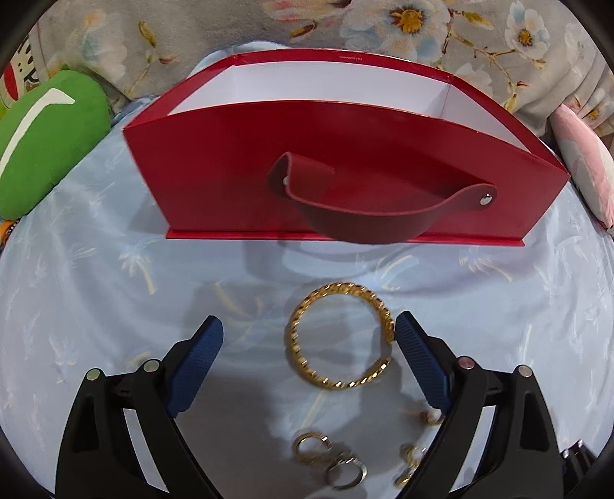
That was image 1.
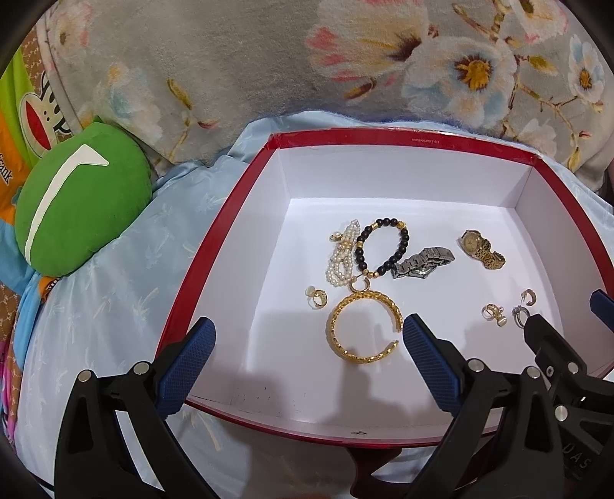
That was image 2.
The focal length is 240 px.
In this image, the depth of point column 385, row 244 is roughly 23 centimeters.
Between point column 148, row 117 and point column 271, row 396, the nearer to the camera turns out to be point column 271, row 396.
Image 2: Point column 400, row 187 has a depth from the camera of 26 centimeters.
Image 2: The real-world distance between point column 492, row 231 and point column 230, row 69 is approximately 42 centimeters.
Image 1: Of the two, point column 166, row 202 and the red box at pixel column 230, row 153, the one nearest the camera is the red box at pixel column 230, row 153.
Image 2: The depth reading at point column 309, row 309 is 20 centimeters.
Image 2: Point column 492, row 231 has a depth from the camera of 22 centimeters.
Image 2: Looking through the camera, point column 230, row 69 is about 27 centimeters away.
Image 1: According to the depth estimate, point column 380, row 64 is 24 centimeters from the camera.
